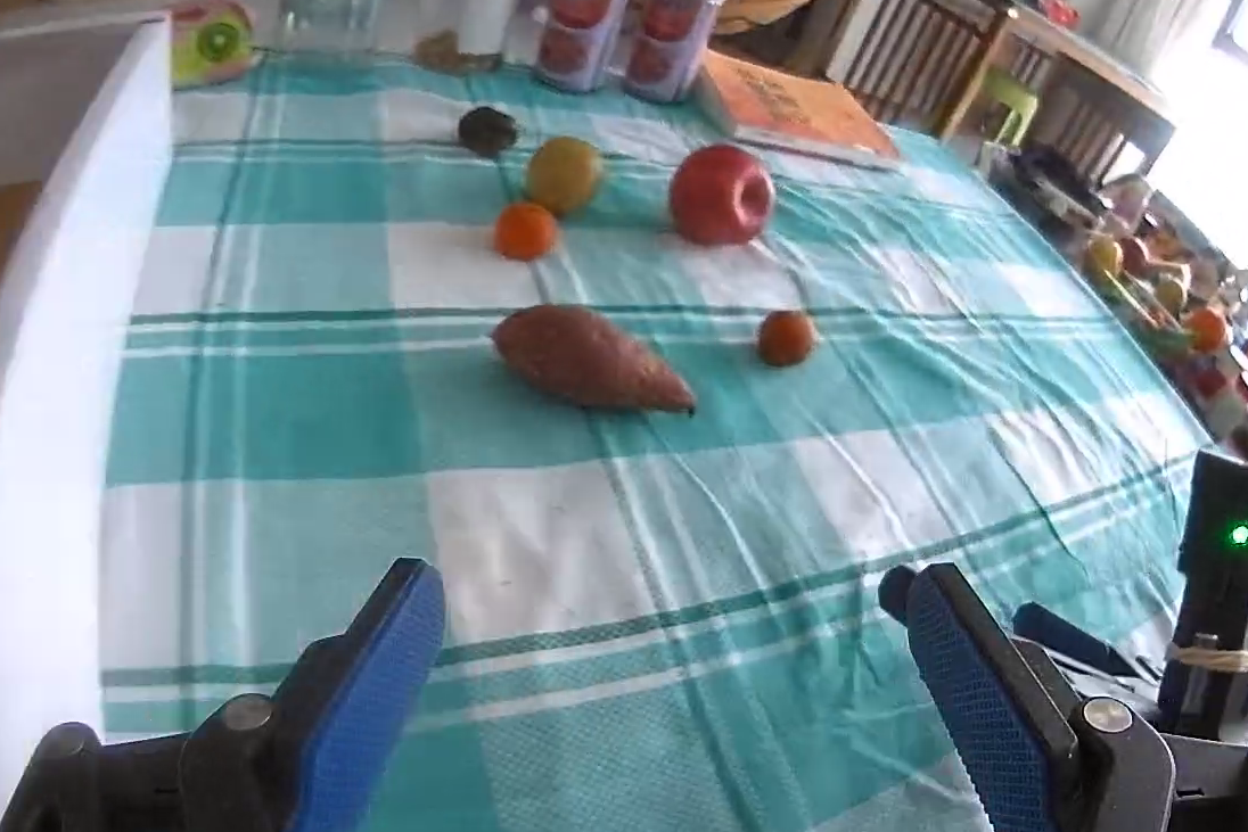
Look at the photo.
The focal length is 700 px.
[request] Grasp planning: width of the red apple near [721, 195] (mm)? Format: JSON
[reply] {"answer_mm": 69}
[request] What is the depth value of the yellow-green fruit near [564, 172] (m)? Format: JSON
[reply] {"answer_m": 0.41}
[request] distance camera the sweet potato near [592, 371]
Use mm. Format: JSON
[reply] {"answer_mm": 305}
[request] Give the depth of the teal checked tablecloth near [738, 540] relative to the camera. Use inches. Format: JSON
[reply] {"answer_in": 12}
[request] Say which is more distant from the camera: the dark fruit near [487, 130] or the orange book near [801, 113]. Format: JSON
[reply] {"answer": "orange book"}
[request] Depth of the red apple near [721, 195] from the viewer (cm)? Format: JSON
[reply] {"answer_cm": 43}
